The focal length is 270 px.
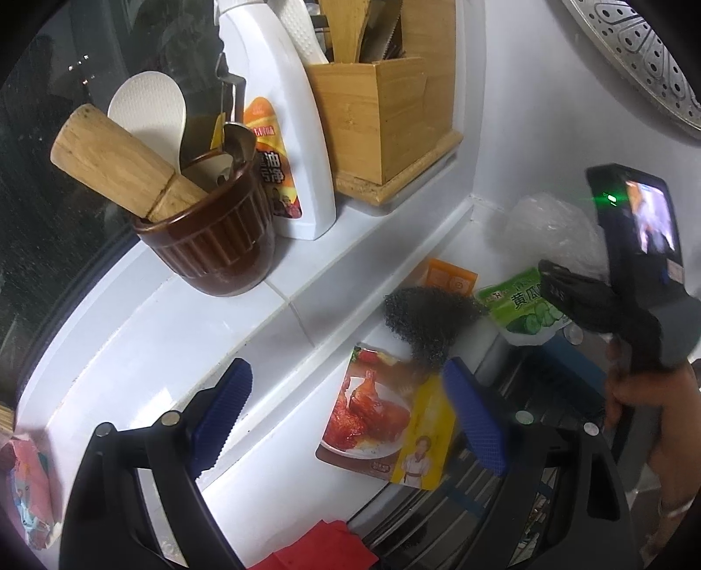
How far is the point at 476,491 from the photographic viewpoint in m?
0.239

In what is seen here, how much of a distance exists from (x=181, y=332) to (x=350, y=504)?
220 millimetres

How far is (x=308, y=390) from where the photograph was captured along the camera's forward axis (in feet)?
0.874

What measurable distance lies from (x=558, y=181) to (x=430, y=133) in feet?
0.677

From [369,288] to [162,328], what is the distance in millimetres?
209

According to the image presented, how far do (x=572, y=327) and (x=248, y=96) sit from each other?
0.429m

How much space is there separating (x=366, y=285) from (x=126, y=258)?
249 mm

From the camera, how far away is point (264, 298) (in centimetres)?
20.3

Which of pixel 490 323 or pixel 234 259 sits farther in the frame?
pixel 490 323

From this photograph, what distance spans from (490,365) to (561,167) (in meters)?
0.271

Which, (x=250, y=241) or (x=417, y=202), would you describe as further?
(x=417, y=202)

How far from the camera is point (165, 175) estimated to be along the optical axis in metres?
0.128

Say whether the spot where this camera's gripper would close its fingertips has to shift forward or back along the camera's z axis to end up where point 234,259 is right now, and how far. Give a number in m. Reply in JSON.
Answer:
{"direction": "forward", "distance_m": 0.037}

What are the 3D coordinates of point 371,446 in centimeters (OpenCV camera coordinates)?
(2.4, 14.6, 22.8)

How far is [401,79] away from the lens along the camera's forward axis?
14.4cm

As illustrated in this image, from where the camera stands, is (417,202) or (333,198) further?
(417,202)

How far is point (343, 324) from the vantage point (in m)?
0.276

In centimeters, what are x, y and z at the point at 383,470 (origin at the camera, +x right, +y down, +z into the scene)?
(3.5, 16.7, 21.2)

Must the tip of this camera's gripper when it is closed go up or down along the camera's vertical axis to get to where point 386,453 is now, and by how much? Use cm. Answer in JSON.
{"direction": "down", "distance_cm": 11.7}

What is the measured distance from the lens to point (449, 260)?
1.167 feet

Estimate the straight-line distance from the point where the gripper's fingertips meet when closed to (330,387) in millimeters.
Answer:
158

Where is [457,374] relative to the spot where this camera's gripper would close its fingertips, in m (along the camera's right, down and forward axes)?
(0.045, -0.002, -0.033)

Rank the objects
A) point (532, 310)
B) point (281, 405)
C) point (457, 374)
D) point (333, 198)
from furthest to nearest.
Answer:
point (532, 310) → point (281, 405) → point (333, 198) → point (457, 374)

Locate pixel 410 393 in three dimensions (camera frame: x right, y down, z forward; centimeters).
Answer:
(6.5, 10.2, 25.5)

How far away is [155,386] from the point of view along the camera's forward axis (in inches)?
6.54

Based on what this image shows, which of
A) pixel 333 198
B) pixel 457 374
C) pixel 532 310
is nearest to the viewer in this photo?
pixel 457 374

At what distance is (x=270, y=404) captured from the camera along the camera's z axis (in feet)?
0.780
